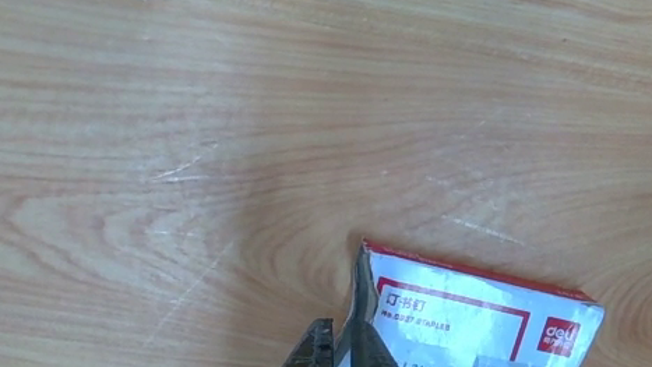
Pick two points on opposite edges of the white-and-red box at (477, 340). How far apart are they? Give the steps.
Real size ≈ 6.0 cm
Edge pixels: (373, 316), (578, 365)
Apparent size = √((578 - 373)² + (365 - 316)²) = 211 px
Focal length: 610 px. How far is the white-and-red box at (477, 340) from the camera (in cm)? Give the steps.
Distance from the camera = focal length · real size / apparent size = 610 · 6.0 / 211 = 17.3 cm
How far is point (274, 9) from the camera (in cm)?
14.6
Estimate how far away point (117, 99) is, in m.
0.148
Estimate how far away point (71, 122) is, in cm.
14.8
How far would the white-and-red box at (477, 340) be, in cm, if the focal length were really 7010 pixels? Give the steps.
Distance from the camera = focal length · real size / apparent size = 7010 · 6.0 / 211 = 199.3 cm
